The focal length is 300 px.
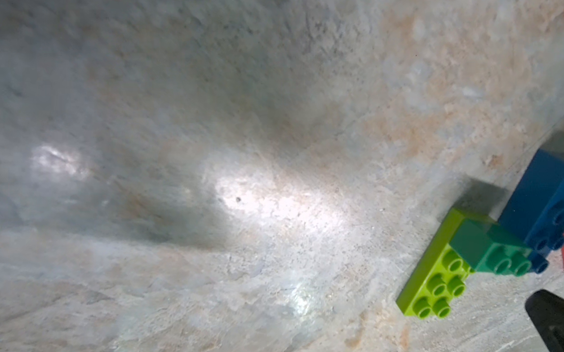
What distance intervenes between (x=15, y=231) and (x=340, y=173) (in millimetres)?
102

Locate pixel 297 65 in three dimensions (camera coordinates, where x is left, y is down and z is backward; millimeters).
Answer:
(-6, -31, -97)

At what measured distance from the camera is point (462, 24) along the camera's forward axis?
102 mm

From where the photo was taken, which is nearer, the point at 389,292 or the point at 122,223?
the point at 122,223

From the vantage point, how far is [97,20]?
8.5 centimetres

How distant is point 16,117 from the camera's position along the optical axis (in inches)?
3.54

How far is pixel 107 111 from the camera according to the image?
0.093 metres

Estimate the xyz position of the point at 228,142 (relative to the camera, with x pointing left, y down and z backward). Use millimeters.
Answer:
(16, -9, -103)

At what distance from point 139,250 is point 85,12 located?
66 mm

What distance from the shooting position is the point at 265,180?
11.2cm

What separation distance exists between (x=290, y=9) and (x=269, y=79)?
1.9cm

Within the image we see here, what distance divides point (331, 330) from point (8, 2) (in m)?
0.163

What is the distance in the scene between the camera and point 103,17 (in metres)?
0.085

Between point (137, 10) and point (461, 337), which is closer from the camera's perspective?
point (137, 10)

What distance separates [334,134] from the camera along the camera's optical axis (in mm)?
110

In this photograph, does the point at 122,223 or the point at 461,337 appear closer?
the point at 122,223

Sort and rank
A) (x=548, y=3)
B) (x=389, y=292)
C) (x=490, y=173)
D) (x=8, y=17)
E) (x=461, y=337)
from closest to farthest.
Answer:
(x=8, y=17) → (x=548, y=3) → (x=490, y=173) → (x=389, y=292) → (x=461, y=337)

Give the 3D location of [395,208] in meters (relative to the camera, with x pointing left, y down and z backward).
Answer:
(-0.052, 0.014, -0.131)

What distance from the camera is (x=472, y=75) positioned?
11.1cm

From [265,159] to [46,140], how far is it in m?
0.058

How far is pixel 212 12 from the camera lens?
0.088m

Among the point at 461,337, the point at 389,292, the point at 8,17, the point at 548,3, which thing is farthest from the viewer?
the point at 461,337

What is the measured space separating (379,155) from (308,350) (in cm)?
11.2
